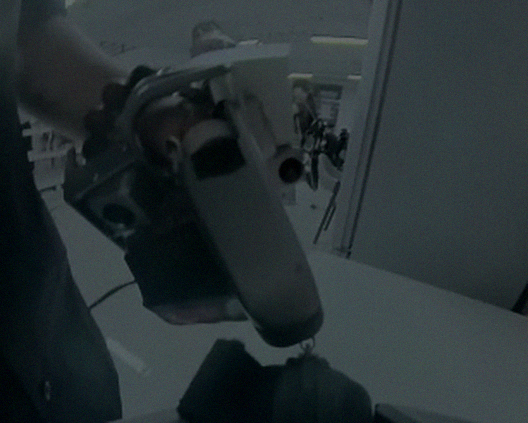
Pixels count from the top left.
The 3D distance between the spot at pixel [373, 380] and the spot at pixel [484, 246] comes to 20.3 inches.
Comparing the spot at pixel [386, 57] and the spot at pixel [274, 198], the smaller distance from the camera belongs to the spot at pixel [274, 198].
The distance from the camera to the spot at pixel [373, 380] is 8.7 inches.
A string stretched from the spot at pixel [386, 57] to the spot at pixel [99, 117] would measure 23.6 inches.
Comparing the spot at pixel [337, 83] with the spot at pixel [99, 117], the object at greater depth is the spot at pixel [337, 83].
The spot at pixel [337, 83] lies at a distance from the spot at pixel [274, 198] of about 199.9 inches.
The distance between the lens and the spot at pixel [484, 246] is 19.6 inches.
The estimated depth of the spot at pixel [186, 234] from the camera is 5.7 inches.
